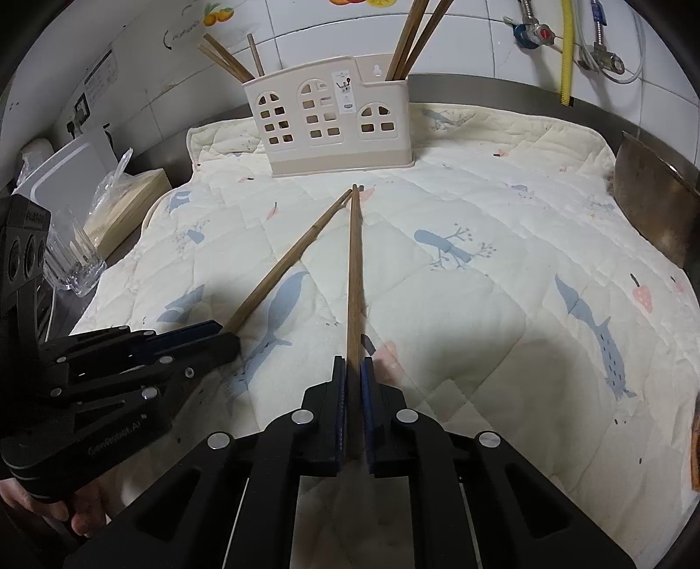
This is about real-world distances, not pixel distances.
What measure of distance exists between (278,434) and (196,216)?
32.3 centimetres

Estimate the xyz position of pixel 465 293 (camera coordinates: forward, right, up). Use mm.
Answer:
(148, 68, 2)

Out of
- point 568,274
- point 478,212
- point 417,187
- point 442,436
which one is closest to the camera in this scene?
point 442,436

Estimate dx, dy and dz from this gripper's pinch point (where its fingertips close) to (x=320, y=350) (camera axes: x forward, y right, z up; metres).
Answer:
(0.010, -0.016, 0.009)

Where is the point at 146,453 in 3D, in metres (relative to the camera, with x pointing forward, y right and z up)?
(0.104, -0.119, -0.091)

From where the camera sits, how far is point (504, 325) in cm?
12.8

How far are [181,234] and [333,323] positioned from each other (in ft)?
0.81

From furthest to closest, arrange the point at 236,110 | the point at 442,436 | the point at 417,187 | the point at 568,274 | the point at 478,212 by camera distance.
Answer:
the point at 236,110
the point at 417,187
the point at 478,212
the point at 568,274
the point at 442,436

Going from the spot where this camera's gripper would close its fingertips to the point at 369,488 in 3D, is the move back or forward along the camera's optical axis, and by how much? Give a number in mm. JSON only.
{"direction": "back", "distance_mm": 40}

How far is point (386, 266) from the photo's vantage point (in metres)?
0.17

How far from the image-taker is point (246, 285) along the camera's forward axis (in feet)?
0.61

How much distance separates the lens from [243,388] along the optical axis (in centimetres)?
13.0

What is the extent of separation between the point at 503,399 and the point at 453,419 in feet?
0.09

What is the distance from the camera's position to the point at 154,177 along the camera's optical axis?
15.72 inches

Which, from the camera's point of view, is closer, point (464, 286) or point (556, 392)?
point (556, 392)

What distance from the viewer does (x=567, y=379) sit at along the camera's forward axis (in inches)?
3.86

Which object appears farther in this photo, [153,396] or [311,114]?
[311,114]

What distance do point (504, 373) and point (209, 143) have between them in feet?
1.73

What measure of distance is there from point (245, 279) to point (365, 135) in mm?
206

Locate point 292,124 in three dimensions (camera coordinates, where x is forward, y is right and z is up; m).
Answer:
(0.267, -0.067, 0.205)

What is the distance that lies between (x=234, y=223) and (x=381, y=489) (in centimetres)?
26.9

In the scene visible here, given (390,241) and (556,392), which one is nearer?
(556,392)

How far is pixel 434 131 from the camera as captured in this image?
1.041ft

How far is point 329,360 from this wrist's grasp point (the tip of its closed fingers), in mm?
13

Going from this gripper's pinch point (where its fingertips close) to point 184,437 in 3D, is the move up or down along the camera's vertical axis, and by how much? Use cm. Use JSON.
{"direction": "down", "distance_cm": 3.9}

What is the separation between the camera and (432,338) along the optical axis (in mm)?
133

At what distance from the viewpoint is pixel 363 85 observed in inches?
8.50
